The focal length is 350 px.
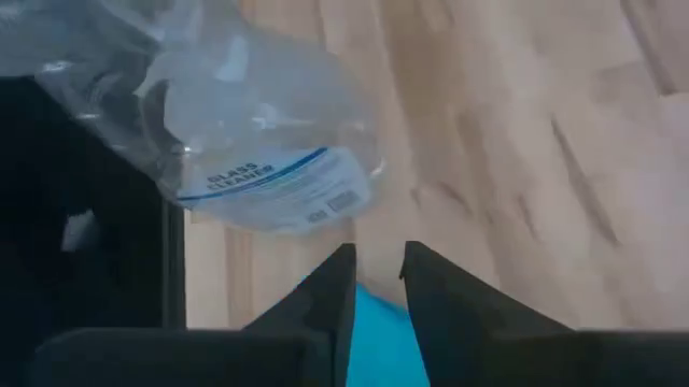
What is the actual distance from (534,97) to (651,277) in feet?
0.451

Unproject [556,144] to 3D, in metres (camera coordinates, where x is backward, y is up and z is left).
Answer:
(-0.241, 0.036, -0.147)

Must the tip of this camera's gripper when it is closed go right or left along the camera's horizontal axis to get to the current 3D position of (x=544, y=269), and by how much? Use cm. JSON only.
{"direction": "right", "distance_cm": 11.9}

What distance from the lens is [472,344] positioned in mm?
62

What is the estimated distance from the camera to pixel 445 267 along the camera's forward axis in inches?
3.39

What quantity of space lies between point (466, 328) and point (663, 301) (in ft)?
0.733

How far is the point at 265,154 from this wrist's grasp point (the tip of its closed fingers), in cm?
6.7

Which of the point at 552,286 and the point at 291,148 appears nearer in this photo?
the point at 291,148

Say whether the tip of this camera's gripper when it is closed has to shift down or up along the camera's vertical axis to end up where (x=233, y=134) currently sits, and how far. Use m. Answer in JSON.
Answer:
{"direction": "up", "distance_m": 0.042}

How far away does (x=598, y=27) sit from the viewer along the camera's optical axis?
9.99 inches

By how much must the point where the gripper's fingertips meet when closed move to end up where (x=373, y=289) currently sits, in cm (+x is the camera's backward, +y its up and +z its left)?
(-13.6, -4.8, -0.9)

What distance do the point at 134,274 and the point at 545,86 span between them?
0.353 metres

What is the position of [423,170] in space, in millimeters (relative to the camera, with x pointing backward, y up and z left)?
(-257, 19, -58)

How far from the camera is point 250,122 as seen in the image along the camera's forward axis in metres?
0.133

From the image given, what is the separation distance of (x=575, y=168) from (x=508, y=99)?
0.219 ft

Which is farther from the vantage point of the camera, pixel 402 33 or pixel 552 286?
pixel 402 33

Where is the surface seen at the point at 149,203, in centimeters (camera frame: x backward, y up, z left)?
(-29.9, -0.7, 16.9)

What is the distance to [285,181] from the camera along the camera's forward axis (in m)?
0.167

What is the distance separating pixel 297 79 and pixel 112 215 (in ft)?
0.823

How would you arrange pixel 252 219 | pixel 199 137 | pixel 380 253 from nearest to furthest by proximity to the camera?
pixel 199 137
pixel 252 219
pixel 380 253

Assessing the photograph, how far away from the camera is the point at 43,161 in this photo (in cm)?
33.6

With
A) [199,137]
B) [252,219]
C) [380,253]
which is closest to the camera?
[199,137]

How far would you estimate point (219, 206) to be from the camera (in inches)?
6.87

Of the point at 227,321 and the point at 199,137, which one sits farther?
the point at 227,321

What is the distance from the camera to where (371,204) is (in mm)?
259

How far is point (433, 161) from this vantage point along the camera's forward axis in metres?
0.256

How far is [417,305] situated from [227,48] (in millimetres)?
101
